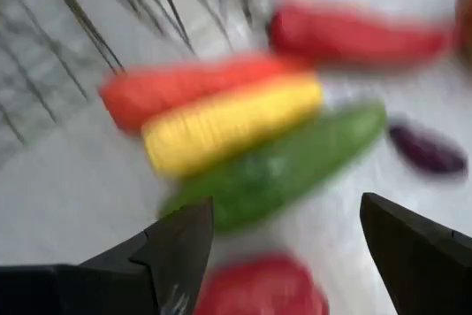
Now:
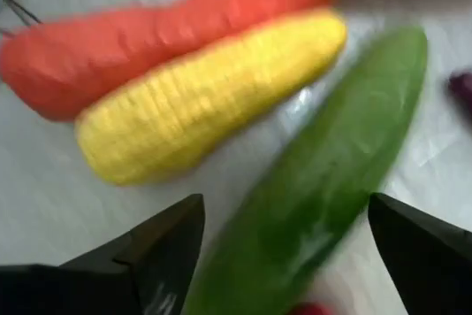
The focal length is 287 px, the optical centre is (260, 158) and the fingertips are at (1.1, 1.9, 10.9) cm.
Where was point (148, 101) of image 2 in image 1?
[194, 122]
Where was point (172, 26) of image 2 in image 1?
[213, 79]
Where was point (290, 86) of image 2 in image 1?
[285, 121]
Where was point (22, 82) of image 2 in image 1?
[117, 105]
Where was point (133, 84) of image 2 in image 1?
[186, 111]
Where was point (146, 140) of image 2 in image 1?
[189, 145]
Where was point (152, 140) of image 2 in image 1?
[194, 145]
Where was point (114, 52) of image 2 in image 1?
[175, 92]
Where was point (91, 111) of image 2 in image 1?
[157, 124]
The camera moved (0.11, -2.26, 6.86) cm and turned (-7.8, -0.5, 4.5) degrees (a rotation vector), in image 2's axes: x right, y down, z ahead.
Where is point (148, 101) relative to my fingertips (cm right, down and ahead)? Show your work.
Match in image 1: (194, 122)
Lens distortion: small
Without the rotation = (194, 122) rotated by (7.8, 0.5, -4.5) degrees = (191, 87)
Disparity in x = 191 - 148 = 43 px
Pixels from centre = 191 - 260 = -69 px
Depth = (focal length * move right - pixels from centre * move ahead) / disparity = (287 * 0.11 - (-69) * 6.86) / 43 = (31.57 - (-473.34)) / 43 = 504.91 / 43 = 11.7 cm
Right of the camera = (x - centre x) * depth / focal length = (148 - 260) * 11.7 / 287 = -4.6 cm
Down from the camera = (y - centre y) * depth / focal length = (101 - 158) * 11.7 / 287 = -2.3 cm
Offset = (right, down, depth) - fingertips = (-4.6, -2.3, 11.7) - (1.1, 1.9, 10.9) = (-5.7, -4.2, 0.8) cm
Between the fingers? no
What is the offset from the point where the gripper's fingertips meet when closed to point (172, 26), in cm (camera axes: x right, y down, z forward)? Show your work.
Match in image 1: (213, 79)
Lens distortion: small
Without the rotation = (213, 79) rotated by (7.8, 0.5, -4.5) degrees = (205, 39)
Disparity in x = 205 - 172 = 33 px
Pixels from centre = 205 - 260 = -55 px
Depth = (focal length * move right - pixels from centre * move ahead) / disparity = (287 * 0.11 - (-55) * 6.86) / 33 = (31.57 - (-377.3)) / 33 = 408.87 / 33 = 12.4 cm
Right of the camera = (x - centre x) * depth / focal length = (172 - 260) * 12.4 / 287 = -3.8 cm
Down from the camera = (y - centre y) * depth / focal length = (26 - 158) * 12.4 / 287 = -5.7 cm
Offset = (right, down, depth) - fingertips = (-3.8, -5.7, 12.4) - (1.1, 1.9, 10.9) = (-4.9, -7.6, 1.5) cm
Between the fingers? no
